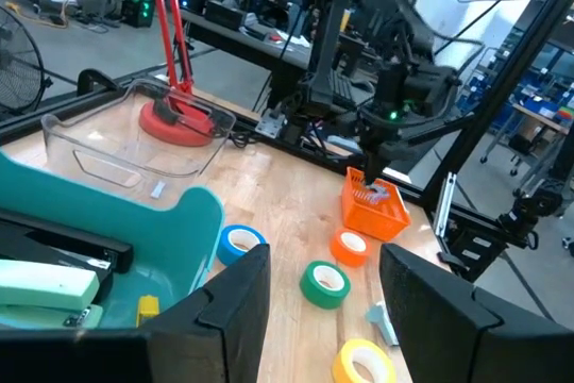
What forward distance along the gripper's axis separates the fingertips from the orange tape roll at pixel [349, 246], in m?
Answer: approx. 0.370 m
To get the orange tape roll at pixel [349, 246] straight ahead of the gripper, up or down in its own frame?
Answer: down
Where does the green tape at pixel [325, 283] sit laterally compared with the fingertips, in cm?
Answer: right by 3.2 cm
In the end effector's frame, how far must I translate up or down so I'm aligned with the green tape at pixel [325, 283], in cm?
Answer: down by 19.9 cm
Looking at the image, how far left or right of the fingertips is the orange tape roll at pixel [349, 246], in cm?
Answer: right by 7.6 cm
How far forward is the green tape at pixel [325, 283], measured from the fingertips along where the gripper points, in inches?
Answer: approx. 10.9 in
